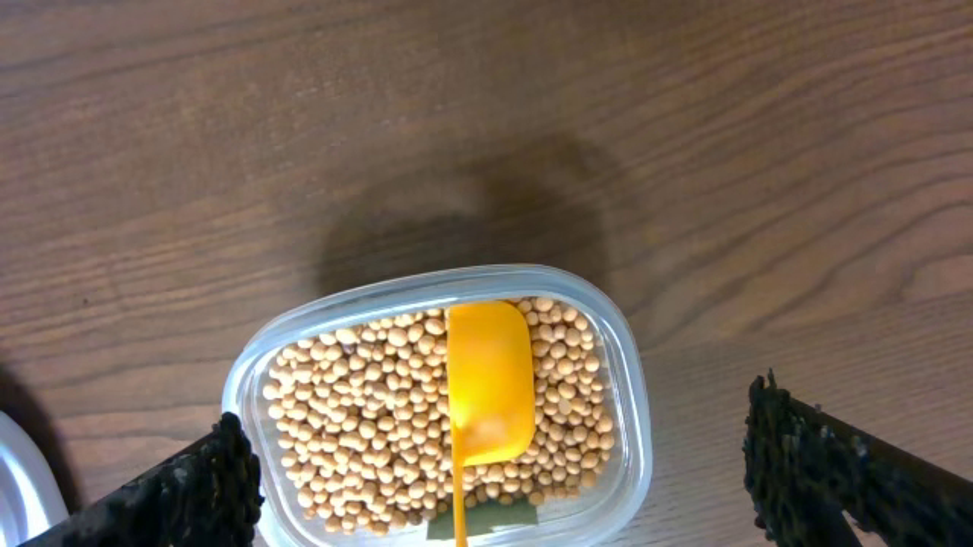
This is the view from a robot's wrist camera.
### Is the robot's tool lined up with the tub at (624, 379), allowing 30 mm of error?
A: Yes
B: No
B

### So is the beans at (365, 426) left of the fingers, or right of them?
A: right
B: left
B

### Depth reading at the beans at (365, 426)?
A: 436 mm
B: 205 mm
C: 97 mm
B

### Going 60 mm along the direction the fingers point: short of the tub at (624, 379) still?
A: No
B: Yes
B

